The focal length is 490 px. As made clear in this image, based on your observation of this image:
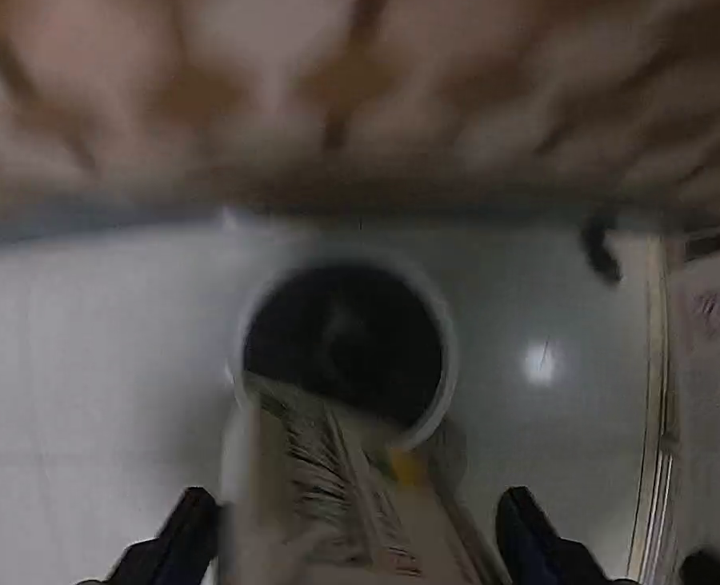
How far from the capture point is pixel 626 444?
905 millimetres

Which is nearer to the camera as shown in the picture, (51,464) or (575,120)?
(575,120)

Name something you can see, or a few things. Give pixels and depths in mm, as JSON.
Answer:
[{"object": "pale tiled floor", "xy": [32, 421], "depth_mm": 717}, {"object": "round white bin", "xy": [348, 349], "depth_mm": 694}]

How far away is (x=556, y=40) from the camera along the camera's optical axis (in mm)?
159

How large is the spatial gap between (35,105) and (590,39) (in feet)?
0.724

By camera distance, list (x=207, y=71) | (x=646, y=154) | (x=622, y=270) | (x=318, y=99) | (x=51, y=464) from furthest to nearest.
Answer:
(x=622, y=270), (x=51, y=464), (x=646, y=154), (x=318, y=99), (x=207, y=71)

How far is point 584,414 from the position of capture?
88.5 cm

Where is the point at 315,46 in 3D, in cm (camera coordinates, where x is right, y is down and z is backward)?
(-1.6, -9.2, -16.7)

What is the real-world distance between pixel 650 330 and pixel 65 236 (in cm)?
115.0

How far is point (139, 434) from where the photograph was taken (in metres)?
0.750

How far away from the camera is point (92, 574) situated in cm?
71.4

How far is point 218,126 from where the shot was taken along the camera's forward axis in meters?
0.221

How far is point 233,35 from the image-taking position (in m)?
0.153

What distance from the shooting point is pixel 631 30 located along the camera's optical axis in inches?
5.65

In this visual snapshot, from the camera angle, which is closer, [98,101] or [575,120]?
[98,101]

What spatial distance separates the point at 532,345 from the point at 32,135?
844 mm

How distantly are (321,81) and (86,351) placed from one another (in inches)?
28.76

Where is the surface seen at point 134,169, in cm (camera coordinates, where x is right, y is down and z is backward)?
(-12.7, -7.4, -25.6)
